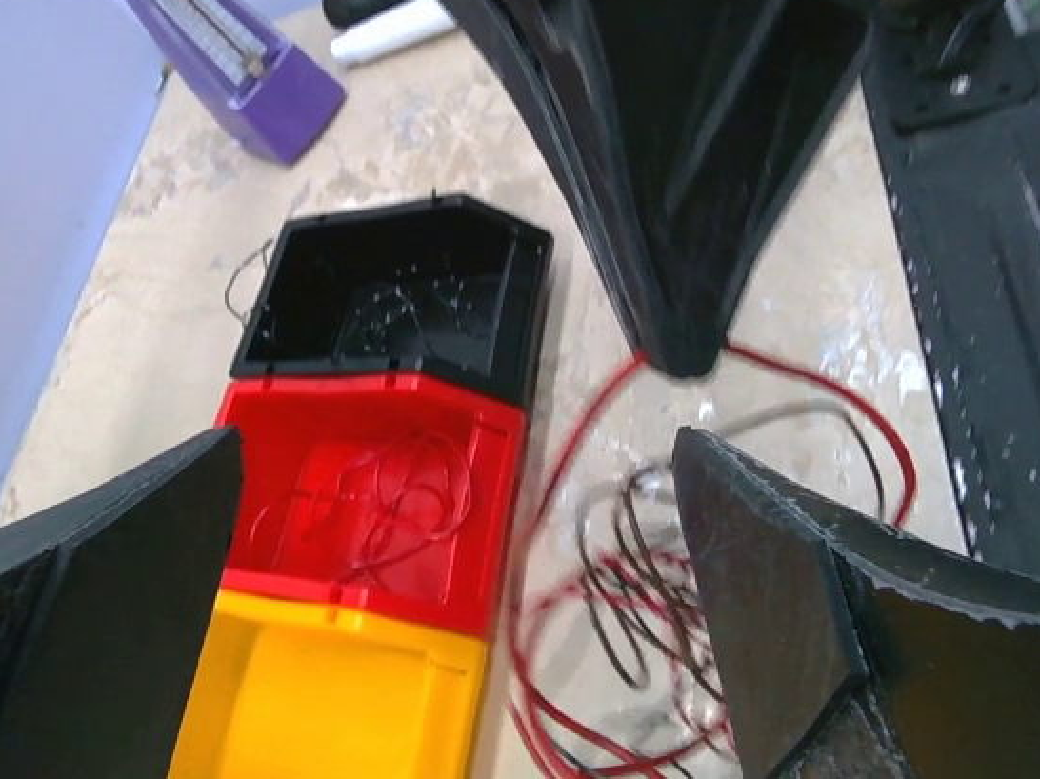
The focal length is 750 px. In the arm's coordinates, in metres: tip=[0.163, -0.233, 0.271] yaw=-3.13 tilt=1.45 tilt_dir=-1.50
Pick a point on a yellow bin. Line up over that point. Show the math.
Yellow bin: at (307, 692)
Going straight down, the gripper lands at: (721, 661)
Error right in the picture ≈ -0.229 m
Error up in the picture ≈ 0.001 m
Picture right, in the arm's axes = (cos(yaw), sin(yaw)) = (cos(-3.13), sin(-3.13)) = (-1.000, -0.012)
Picture up, in the arm's axes = (-sin(yaw), cos(yaw)) = (0.012, -1.000)
Move = error right * picture right + error up * picture up = -0.229 * (-1.000, -0.012) + 0.001 * (0.012, -1.000) = (0.229, 0.002) m
Target = tip + move = (0.163, -0.233) + (0.229, 0.002) = (0.392, -0.231) m
Distance to move = sqrt(0.229^2 + 0.002^2) = 0.229 m
Lined up before the move (within 0.02 m)? 0.229 >= 0.02, so no
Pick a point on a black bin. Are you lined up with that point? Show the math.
Black bin: at (431, 284)
Going straight down, the gripper lands at: (721, 661)
Error right in the picture ≈ -0.153 m
Error up in the picture ≈ 0.255 m
Picture right, in the arm's axes = (cos(yaw), sin(yaw)) = (cos(-3.13), sin(-3.13)) = (-1.000, -0.012)
Picture up, in the arm's axes = (-sin(yaw), cos(yaw)) = (0.012, -1.000)
Move = error right * picture right + error up * picture up = -0.153 * (-1.000, -0.012) + 0.255 * (0.012, -1.000) = (0.156, -0.253) m
Target = tip + move = (0.163, -0.233) + (0.156, -0.253) = (0.319, -0.486) m
Distance to move = sqrt(0.156^2 + (-0.253)^2) = 0.297 m
Lined up (within 0.02 m)? 0.297 >= 0.02, so no
